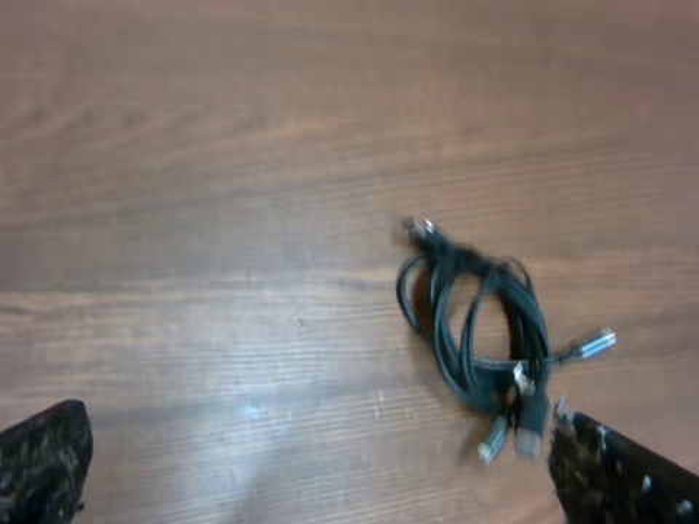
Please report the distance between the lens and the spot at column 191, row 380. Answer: 0.263 metres
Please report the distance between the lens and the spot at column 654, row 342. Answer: 0.389 metres
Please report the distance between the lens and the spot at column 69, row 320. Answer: 0.253 metres
